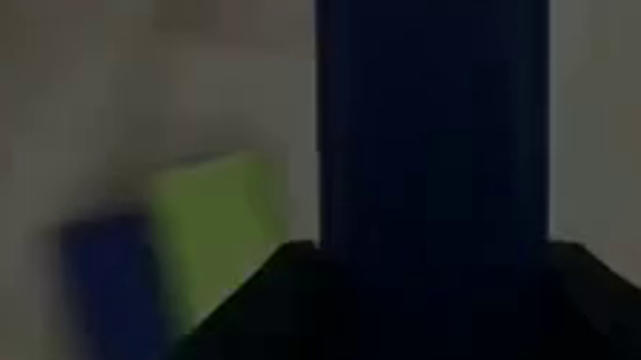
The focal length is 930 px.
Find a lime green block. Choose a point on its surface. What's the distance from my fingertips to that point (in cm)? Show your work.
Where the fingertips would meet: pixel (433, 280), depth ≈ 10.9 cm
Lime green block: pixel (216, 218), depth ≈ 20.2 cm
Forward = object depth - fingertip depth = 20.2 - 10.9 = 9.3 cm
Right of the fingertips ≈ -3.8 cm
Down from the fingertips ≈ 0.2 cm
Distance = √(forward² + right² + down²) = √(9.3² + (-3.8)² + 0.2²) = 10.0 cm
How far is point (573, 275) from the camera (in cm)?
9.4
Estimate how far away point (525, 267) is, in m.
0.095
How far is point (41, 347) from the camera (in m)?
0.223
